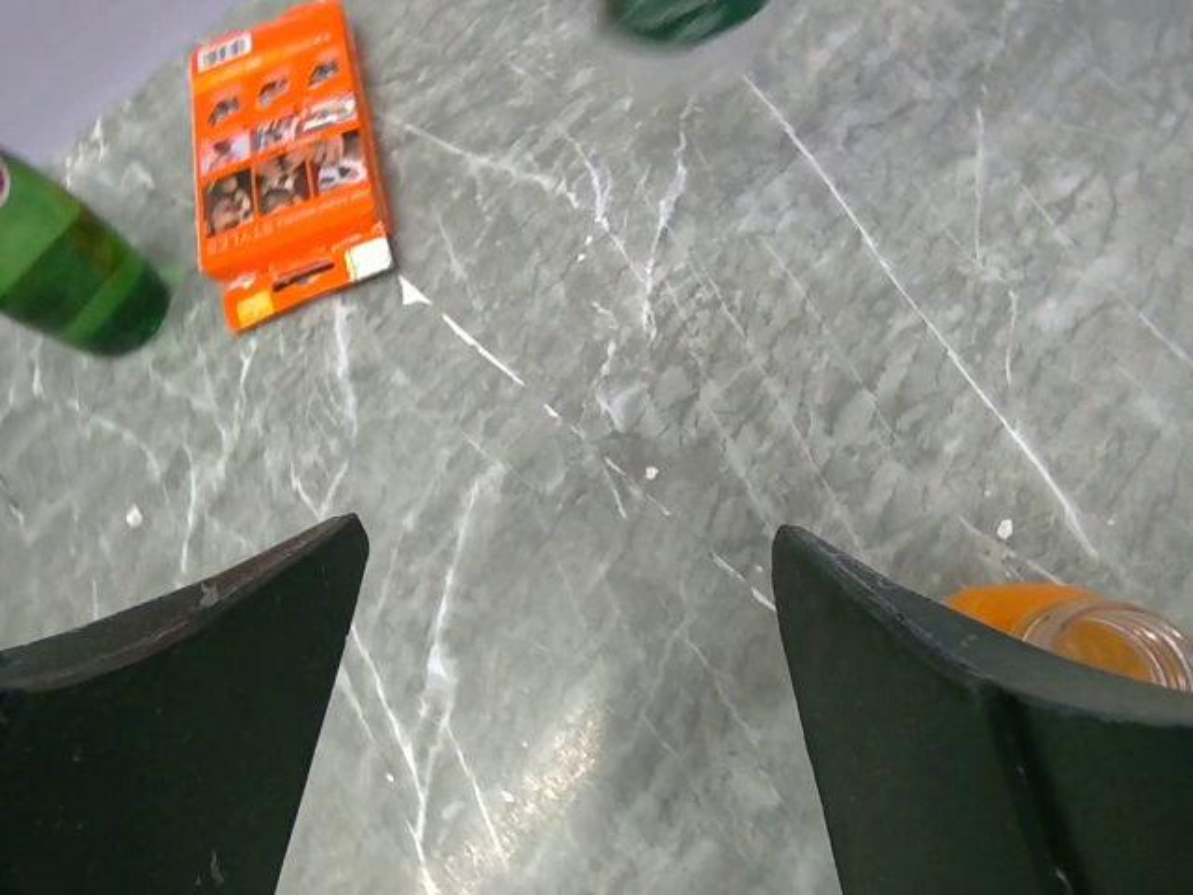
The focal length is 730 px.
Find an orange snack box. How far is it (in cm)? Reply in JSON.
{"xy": [291, 209], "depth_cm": 38.2}
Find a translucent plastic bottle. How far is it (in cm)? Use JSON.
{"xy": [1121, 638], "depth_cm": 17.2}
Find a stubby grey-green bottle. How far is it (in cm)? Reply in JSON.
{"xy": [77, 284], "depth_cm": 35.6}
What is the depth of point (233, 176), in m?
0.40
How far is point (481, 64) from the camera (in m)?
0.43
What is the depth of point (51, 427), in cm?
39.1
